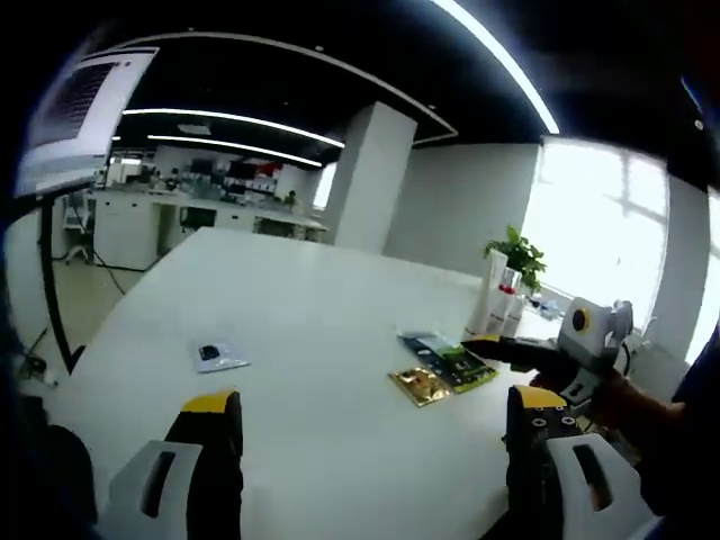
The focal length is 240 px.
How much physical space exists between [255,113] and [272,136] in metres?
1.136

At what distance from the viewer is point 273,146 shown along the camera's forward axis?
14.928 ft

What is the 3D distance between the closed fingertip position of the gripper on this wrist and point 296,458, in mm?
95

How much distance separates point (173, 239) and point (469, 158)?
4093mm

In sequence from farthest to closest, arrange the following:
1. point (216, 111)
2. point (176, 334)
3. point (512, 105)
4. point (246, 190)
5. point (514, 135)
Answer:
point (246, 190) > point (216, 111) > point (514, 135) > point (512, 105) > point (176, 334)

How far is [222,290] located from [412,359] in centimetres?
33.4

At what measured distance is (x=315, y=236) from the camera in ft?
9.252

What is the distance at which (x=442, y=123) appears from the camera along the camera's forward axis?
2.609 m

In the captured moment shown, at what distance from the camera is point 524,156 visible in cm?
209.3

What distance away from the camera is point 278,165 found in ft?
15.811

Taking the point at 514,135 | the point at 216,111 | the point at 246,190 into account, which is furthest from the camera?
the point at 246,190

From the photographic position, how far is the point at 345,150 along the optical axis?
114.10 inches

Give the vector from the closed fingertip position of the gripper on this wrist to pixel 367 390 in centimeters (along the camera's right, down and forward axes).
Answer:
(-0.2, 6.5, 11.6)

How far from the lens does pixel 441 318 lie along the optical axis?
0.546m

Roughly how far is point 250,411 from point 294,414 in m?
0.039

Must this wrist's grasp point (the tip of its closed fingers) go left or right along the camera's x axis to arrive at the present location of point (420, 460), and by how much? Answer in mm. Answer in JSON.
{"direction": "right", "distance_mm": 44}

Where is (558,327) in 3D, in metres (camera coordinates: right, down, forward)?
(0.867, 0.204, 0.840)

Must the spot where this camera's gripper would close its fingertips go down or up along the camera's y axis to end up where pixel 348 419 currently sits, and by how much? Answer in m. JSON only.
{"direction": "down", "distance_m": 0.073}

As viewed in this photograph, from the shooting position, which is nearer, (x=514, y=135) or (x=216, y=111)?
(x=514, y=135)

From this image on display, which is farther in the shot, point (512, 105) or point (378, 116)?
point (378, 116)

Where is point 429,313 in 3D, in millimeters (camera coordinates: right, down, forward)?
(140, 71, 563)

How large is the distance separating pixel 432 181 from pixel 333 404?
142.29 inches

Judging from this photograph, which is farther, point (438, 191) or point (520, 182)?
point (438, 191)

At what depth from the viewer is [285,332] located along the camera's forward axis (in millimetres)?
306

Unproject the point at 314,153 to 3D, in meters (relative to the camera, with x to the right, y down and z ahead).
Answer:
(-1.343, -3.086, 4.950)

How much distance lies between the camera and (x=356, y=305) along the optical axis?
1.578 ft

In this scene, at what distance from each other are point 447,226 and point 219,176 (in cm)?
473.8
